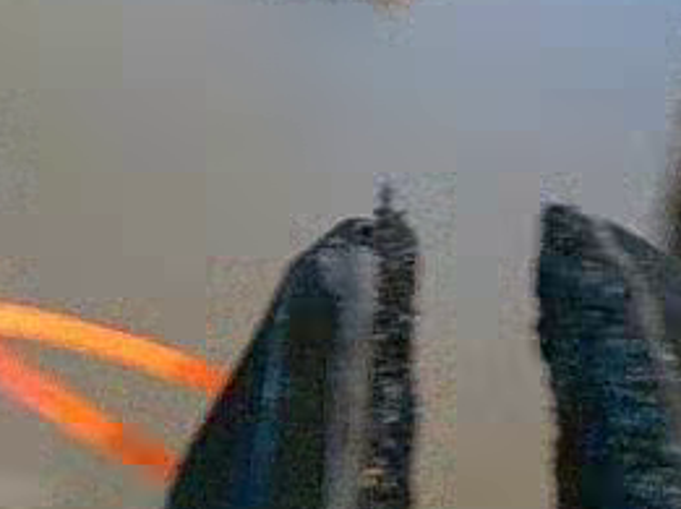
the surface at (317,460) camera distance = 75 mm.
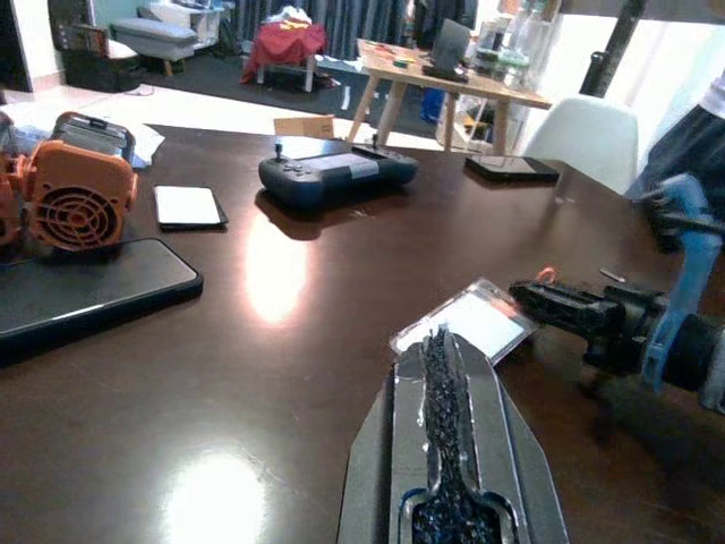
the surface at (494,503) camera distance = 65 mm.
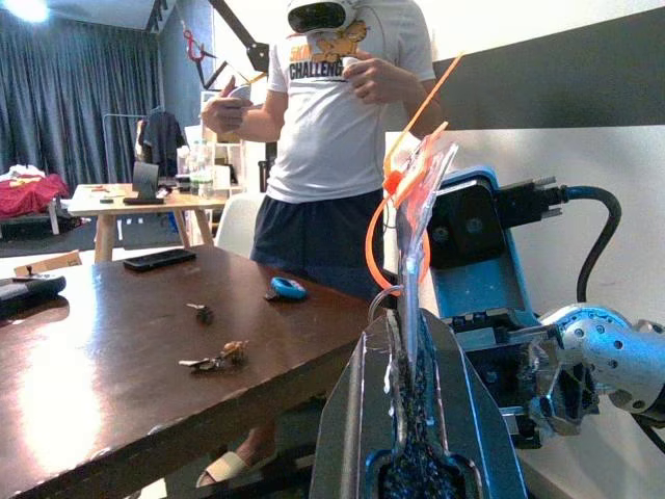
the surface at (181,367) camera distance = 559 mm.
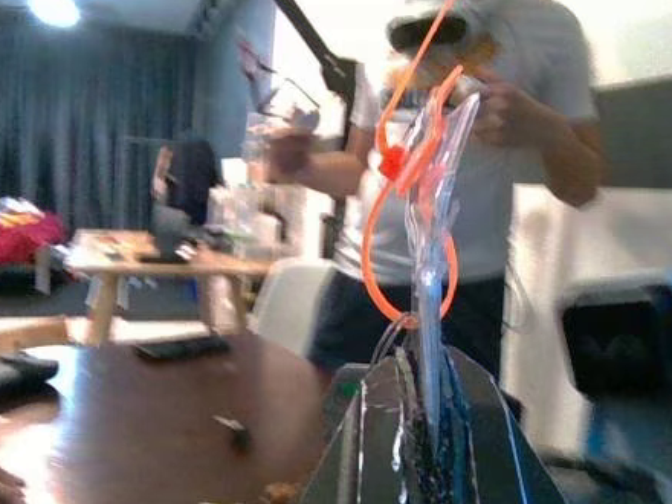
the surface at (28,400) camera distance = 839 mm.
